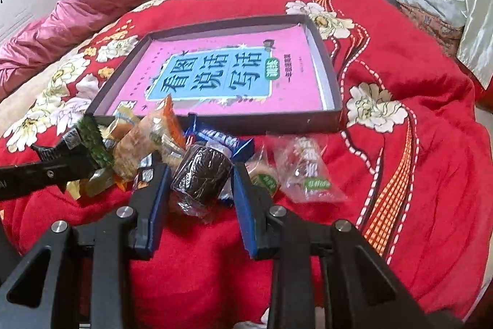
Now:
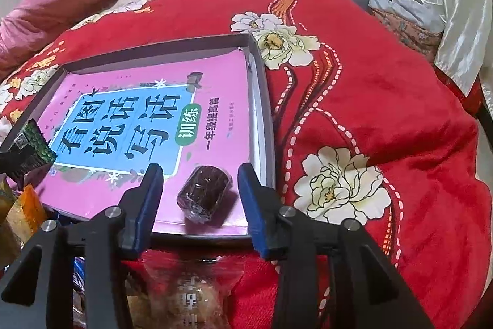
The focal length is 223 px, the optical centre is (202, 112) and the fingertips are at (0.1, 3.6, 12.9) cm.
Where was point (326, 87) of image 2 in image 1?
[360, 49]
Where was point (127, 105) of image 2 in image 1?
[220, 59]
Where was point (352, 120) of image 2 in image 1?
[378, 67]
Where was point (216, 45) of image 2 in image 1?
[282, 21]
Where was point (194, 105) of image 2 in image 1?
[273, 58]
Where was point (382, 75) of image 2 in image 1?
[398, 44]
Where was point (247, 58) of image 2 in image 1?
[305, 31]
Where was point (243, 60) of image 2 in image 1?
[302, 32]
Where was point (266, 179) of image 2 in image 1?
[332, 96]
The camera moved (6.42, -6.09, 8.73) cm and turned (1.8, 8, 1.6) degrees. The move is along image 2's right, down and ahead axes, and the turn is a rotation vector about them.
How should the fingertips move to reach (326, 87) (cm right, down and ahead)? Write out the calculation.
Match in image 1: (360, 49)
Lens distortion: too large to triangulate
Depth by eye ≈ 18.3 cm
Right of the camera ≈ 11.6 cm
Down from the camera ≈ -2.3 cm
Offset = (right, down, depth) − fingertips = (11.6, -2.3, 18.3) − (0.1, 3.6, 12.9) = (11.5, -5.9, 5.4) cm
Would the fingertips close on that exact spot? no
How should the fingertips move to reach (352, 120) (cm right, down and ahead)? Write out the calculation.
Match in image 1: (378, 67)
Lens distortion: too large to triangulate
Depth by eye ≈ 15.5 cm
Right of the camera ≈ 12.5 cm
Down from the camera ≈ 0.7 cm
Offset = (right, down, depth) − fingertips = (12.5, 0.7, 15.5) − (0.1, 3.6, 12.9) = (12.4, -2.9, 2.6) cm
Would the fingertips close on that exact spot? no
